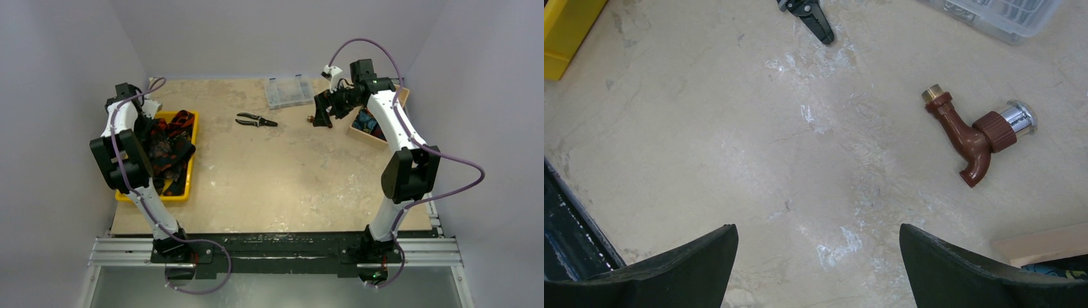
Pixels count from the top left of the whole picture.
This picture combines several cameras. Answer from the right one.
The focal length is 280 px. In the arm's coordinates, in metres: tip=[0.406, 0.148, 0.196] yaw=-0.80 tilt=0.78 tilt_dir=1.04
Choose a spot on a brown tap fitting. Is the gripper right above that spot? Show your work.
Brown tap fitting: pixel (974, 135)
Going straight down, the gripper lands at: (858, 190)
Offset right in the picture ≈ 0.117 m
Offset up in the picture ≈ 0.059 m
Picture right, in the arm's axes = (cos(yaw), sin(yaw)) = (cos(-0.80), sin(-0.80)) = (0.697, -0.717)
Picture up, in the arm's axes = (-sin(yaw), cos(yaw)) = (0.717, 0.697)
Move = offset right × picture right + offset up × picture up = 0.117 × (0.697, -0.717) + 0.059 × (0.717, 0.697) = (0.124, -0.043) m
Goal = tip + move = (0.406, 0.148) + (0.124, -0.043) = (0.530, 0.105) m
Length of the move = √(0.124² + (-0.043)²) = 0.131 m
Lined up (within 0.02 m)? 0.131 ≥ 0.02, so no
